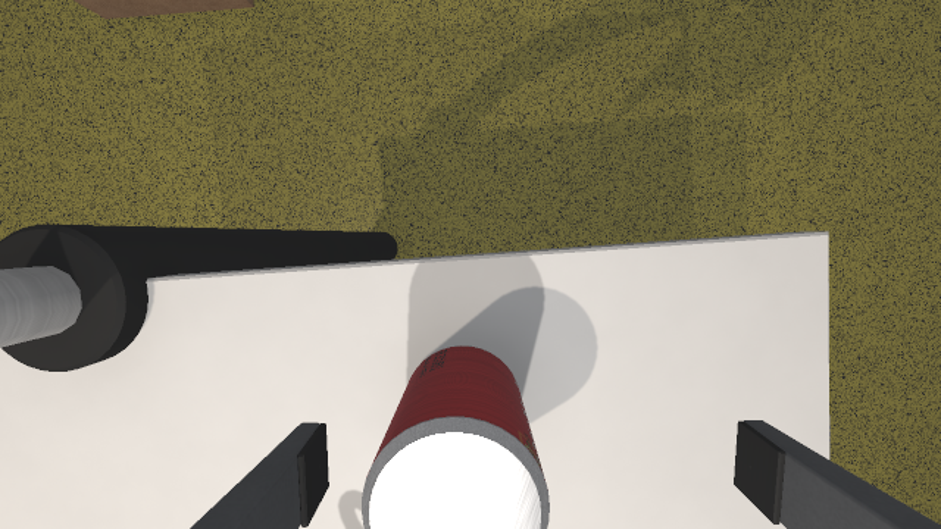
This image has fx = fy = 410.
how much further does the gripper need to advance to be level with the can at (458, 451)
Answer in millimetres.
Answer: 49
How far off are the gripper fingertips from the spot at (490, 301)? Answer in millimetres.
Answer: 160
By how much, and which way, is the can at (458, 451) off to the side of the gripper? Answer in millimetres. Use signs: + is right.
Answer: -20
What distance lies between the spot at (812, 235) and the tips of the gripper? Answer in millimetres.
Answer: 260
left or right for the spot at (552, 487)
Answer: right
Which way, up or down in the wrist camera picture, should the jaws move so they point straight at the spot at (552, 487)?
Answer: down
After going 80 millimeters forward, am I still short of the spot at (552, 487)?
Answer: yes
